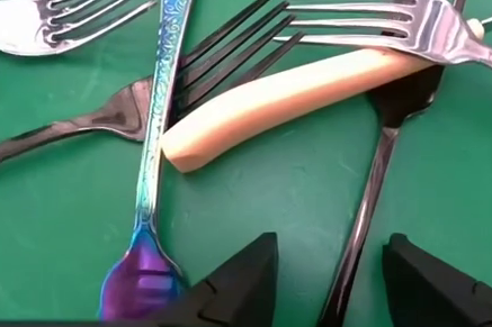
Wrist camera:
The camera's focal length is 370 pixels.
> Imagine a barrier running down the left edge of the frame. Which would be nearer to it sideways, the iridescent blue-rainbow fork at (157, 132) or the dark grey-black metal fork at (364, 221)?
The iridescent blue-rainbow fork
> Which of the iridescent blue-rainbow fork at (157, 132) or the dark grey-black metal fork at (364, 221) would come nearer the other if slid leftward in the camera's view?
The dark grey-black metal fork
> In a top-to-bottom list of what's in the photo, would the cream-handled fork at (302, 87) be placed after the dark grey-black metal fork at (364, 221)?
No
